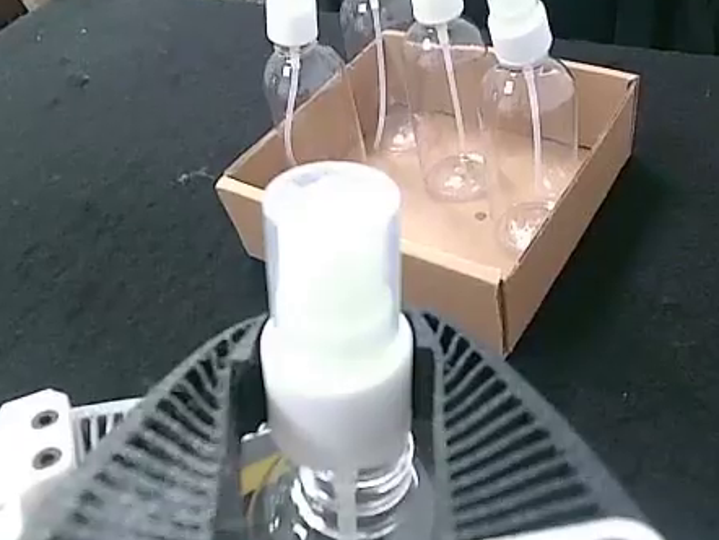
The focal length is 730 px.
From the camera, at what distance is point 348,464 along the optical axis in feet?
0.395

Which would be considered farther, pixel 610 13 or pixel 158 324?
pixel 610 13

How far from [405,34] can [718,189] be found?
16.7cm

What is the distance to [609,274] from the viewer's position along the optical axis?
0.321 meters

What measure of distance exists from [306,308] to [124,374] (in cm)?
25.4

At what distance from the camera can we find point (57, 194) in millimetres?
448

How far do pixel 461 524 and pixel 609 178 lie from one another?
0.927 feet

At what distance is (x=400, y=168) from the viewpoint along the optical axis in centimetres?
39.5

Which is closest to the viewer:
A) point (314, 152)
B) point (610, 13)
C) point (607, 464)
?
point (607, 464)

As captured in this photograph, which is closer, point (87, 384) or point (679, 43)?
point (87, 384)

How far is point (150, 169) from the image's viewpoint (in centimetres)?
44.5

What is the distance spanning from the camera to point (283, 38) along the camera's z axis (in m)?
0.321

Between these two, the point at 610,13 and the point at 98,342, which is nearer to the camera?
the point at 98,342

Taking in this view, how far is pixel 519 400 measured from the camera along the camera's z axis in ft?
0.346

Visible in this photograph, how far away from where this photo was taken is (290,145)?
0.353 meters

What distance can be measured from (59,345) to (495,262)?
0.211 metres

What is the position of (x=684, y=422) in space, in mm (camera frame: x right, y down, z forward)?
(120, 56, 269)

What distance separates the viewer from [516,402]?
105mm

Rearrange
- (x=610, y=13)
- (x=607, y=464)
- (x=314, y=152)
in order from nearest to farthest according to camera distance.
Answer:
(x=607, y=464), (x=314, y=152), (x=610, y=13)

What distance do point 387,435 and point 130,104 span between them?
0.436 meters

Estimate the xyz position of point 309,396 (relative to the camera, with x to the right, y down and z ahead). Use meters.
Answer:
(-0.008, 0.019, 0.114)

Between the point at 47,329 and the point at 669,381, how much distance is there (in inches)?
11.25

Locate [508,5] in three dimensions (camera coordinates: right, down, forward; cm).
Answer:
(5.8, -10.4, 28.1)
